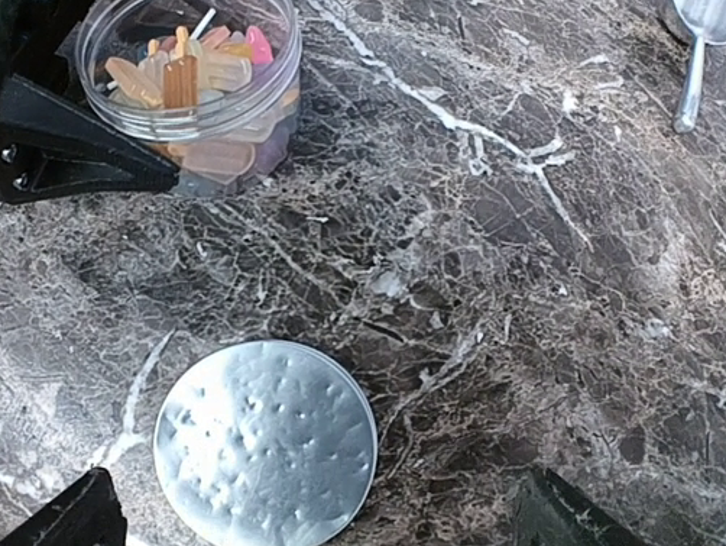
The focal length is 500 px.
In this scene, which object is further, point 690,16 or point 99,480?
point 690,16

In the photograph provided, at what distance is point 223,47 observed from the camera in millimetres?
180

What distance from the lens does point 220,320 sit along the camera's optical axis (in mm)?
190

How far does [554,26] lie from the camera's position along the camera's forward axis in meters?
0.246

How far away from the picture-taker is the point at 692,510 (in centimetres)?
18.7

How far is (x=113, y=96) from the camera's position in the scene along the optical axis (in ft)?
0.509

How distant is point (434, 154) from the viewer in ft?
0.711

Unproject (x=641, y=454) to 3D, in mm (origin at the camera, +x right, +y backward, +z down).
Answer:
(127, -192, 82)

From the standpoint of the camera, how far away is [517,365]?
0.197m

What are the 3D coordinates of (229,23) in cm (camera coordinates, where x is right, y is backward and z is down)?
(-5.7, -19.1, -10.8)

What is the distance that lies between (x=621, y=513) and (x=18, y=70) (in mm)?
312

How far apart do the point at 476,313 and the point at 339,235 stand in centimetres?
6.5

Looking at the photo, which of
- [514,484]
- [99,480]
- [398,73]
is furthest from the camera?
[398,73]

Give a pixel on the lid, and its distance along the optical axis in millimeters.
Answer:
(265,445), 170 millimeters

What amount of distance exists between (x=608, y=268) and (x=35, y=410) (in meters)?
0.261

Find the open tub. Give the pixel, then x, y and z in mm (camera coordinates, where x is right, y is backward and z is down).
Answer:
(246, 133), at (-41, -170, -50)

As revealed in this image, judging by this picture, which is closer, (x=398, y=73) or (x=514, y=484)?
(x=514, y=484)

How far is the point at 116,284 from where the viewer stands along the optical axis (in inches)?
7.43

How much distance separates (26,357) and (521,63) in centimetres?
27.7
